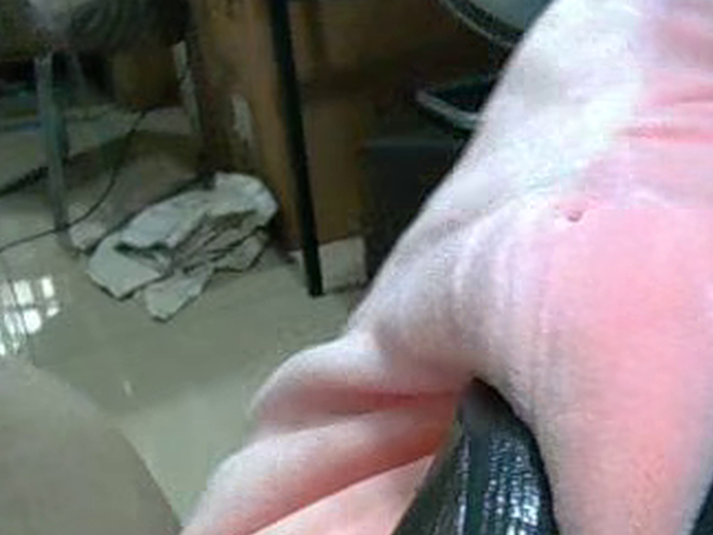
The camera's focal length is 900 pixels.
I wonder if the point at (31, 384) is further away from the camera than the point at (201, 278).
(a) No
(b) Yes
a

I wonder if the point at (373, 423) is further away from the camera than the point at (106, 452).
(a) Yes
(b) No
b

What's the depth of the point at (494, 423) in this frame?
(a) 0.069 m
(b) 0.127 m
a

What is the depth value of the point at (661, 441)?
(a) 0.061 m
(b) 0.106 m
a

